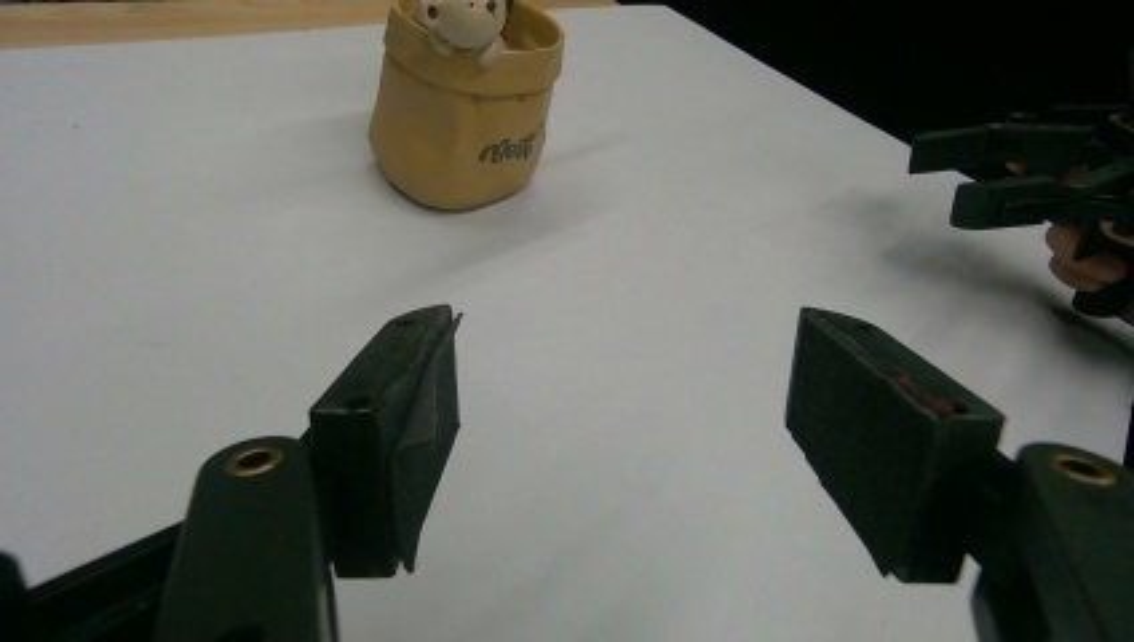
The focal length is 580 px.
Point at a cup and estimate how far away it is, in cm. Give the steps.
Position in the image: (466, 121)
Edges: (378, 89), (547, 116)
Apparent size = sqrt((547 - 378)**2 + (116 - 89)**2) = 171 px
Physical size ~ 7.6 cm
Depth = focal length * physical size / apparent size = 580 * 7.6 / 171 = 25.8 cm
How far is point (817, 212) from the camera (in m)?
0.378
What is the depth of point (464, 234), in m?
0.274
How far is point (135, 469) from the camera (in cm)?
16.3
